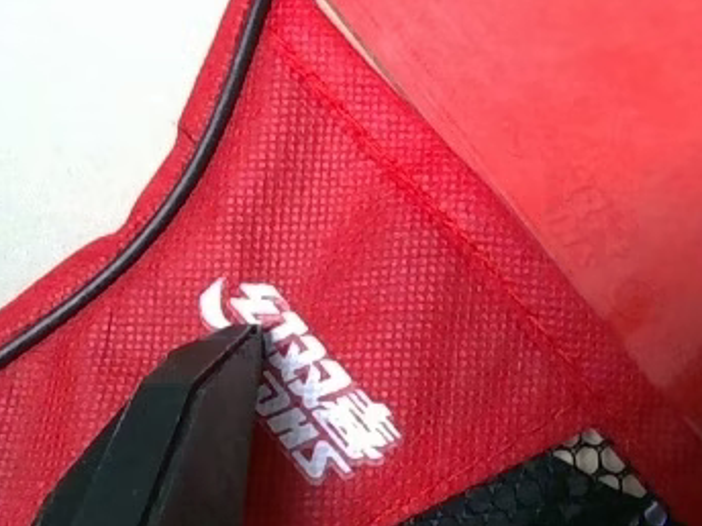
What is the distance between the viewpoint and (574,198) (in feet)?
0.397

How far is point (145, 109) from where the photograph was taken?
141 mm

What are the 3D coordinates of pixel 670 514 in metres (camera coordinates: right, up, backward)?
(0.047, -0.037, -0.113)

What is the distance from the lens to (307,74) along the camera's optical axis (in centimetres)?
12.4

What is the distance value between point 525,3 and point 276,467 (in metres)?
0.081

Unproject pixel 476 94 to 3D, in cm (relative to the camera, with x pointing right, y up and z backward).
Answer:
(2.0, 2.6, -12.6)

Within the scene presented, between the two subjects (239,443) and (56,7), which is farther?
(56,7)

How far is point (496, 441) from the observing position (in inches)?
4.38

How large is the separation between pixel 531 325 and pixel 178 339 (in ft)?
0.167

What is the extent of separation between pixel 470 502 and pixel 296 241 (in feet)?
0.153

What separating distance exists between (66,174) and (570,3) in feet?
0.287

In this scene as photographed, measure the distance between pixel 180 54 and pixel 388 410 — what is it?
0.237 feet

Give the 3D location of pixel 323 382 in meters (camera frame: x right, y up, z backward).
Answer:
(-0.004, -0.017, -0.113)

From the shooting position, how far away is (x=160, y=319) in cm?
12.0

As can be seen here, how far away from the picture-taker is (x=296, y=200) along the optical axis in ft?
0.393

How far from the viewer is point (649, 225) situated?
0.391ft

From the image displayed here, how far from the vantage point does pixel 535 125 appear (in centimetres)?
12.4

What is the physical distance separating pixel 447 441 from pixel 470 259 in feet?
0.085

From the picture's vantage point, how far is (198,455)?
0.090m
